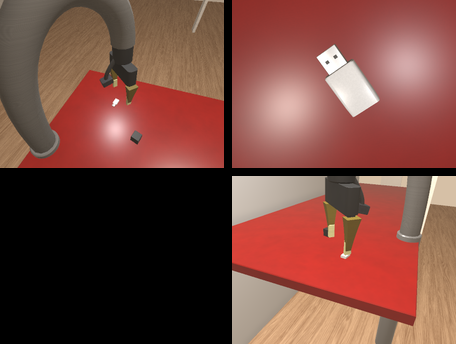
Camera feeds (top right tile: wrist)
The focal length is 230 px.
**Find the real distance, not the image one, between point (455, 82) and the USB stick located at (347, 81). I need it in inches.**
2.4

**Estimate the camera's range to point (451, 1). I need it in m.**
0.118

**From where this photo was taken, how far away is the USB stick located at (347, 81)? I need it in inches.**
4.8

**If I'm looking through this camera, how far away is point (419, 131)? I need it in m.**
0.136

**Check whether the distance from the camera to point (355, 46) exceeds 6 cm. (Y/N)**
Y

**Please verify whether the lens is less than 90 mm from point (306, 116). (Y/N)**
N

